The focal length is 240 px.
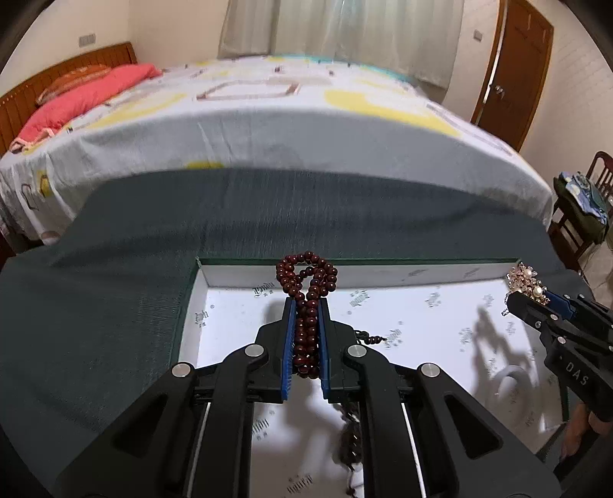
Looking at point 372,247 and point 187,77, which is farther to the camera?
point 187,77

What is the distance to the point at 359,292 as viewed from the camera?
0.186 meters

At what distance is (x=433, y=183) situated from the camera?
0.350 m

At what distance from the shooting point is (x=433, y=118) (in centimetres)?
38.4

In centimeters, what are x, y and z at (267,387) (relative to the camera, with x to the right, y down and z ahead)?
(-1.1, 4.1, 6.0)

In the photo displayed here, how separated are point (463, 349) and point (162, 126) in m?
0.495

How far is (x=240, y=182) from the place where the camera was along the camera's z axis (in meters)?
0.300

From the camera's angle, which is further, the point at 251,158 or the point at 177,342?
the point at 251,158

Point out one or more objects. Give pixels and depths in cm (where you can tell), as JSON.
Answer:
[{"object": "curtained window", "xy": [345, 34]}, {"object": "bed", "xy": [267, 126], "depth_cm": 31.3}, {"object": "looped dark red bead bracelet", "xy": [306, 302]}]

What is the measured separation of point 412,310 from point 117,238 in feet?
1.049

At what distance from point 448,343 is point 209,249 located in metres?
0.233

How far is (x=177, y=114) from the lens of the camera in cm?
30.3

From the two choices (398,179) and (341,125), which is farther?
(398,179)

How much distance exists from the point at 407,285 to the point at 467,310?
70 millimetres

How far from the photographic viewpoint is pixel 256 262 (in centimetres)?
16.2

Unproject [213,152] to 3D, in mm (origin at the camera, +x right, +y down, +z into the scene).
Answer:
(-146, -149, 328)

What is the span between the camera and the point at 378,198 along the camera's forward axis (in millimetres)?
298

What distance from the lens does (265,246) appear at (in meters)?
0.228
